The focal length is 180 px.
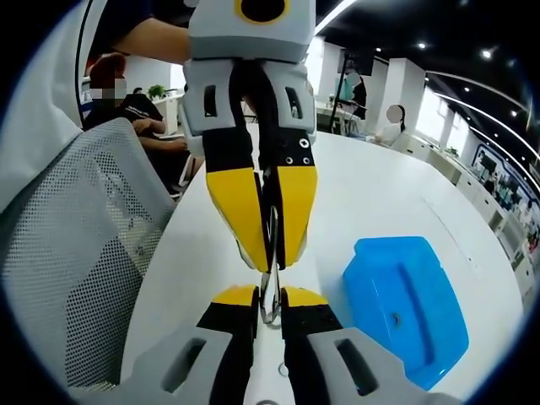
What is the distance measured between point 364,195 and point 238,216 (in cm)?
32.9

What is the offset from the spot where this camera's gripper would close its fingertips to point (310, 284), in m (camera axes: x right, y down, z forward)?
(0.038, 0.020, 0.047)

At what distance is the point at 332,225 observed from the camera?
249 millimetres

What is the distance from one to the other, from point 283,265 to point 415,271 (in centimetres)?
21.2

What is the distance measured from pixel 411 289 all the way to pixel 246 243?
0.228 meters

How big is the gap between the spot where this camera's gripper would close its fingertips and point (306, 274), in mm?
67

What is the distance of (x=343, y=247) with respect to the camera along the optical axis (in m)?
0.217

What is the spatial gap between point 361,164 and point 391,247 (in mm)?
367

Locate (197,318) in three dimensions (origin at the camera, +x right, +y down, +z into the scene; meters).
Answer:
(-0.067, 0.101, 0.129)

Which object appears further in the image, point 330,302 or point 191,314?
point 330,302

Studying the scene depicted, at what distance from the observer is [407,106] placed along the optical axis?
2.649 meters

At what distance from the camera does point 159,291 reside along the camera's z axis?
14.0 cm

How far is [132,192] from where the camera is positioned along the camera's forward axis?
18.4 cm

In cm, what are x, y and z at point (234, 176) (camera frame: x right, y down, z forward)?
(-1.6, -1.3, 7.4)

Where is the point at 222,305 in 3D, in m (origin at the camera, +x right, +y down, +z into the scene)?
(-0.024, 0.049, 0.076)

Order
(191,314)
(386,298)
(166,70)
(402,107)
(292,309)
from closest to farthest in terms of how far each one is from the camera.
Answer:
(292,309) → (191,314) → (386,298) → (402,107) → (166,70)

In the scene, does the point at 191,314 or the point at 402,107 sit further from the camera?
the point at 402,107

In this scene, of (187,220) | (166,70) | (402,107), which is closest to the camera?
(187,220)

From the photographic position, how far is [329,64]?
299.1cm

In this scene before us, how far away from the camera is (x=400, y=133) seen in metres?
1.591

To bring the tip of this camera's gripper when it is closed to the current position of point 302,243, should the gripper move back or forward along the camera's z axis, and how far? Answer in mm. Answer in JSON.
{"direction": "back", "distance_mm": 44}

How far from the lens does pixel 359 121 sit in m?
2.103

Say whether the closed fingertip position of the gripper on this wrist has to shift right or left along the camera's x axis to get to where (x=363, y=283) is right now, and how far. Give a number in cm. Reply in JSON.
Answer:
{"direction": "right", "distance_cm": 8.0}

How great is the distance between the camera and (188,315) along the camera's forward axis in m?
0.129

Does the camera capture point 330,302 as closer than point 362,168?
Yes

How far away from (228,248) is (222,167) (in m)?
0.144

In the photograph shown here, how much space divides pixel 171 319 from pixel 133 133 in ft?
0.749
